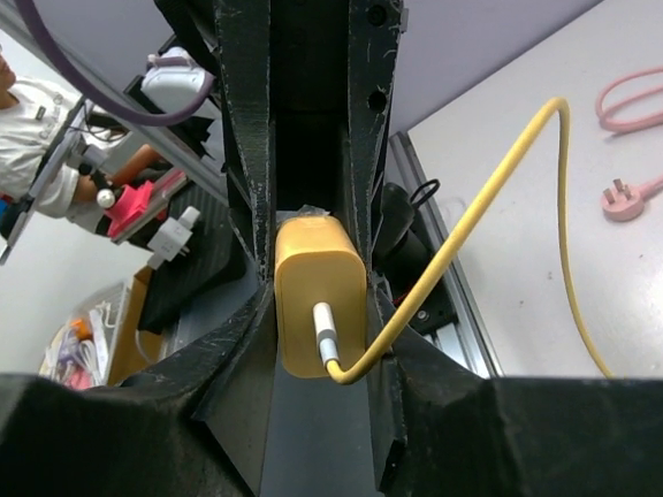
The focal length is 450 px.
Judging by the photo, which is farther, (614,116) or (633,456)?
(614,116)

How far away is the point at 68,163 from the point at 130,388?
92.1 centimetres

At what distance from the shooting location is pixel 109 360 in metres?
1.141

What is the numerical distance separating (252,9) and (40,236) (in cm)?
257.7

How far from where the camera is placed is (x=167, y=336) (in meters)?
0.907

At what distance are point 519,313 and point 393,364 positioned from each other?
43.2 centimetres

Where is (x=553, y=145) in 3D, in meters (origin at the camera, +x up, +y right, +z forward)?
(0.131, 0.281, 0.565)

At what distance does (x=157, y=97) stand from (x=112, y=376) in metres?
0.873

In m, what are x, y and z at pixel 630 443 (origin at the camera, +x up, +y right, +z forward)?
(-0.013, 0.021, 0.031)

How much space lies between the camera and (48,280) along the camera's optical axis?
1.875 metres

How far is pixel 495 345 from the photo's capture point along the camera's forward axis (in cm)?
47.0

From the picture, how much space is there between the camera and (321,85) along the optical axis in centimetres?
17.6

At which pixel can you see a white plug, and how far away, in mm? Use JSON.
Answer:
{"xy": [326, 331], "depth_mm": 125}

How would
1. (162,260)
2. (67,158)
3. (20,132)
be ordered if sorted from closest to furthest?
(67,158), (162,260), (20,132)

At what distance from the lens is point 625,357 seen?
0.389 metres

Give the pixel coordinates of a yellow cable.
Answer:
(498, 182)

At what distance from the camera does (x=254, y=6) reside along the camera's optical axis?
16.4 centimetres

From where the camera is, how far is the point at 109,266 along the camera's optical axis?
159.6 cm

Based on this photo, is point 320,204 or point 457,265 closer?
point 320,204
